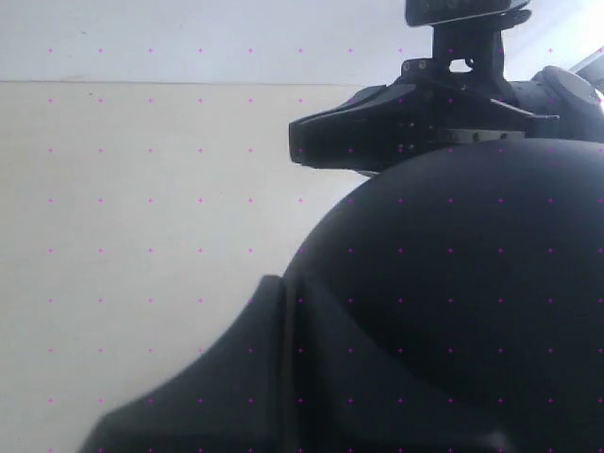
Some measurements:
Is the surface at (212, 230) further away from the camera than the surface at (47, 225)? yes
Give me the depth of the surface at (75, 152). I'd say 45.1cm.
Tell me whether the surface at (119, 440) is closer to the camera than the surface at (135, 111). yes
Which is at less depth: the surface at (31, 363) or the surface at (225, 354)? Should be the surface at (225, 354).
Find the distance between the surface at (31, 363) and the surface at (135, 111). 29.2cm or so.
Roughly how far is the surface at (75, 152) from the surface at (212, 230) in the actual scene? approx 15.4cm
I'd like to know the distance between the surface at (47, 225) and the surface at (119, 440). About 39.8cm.
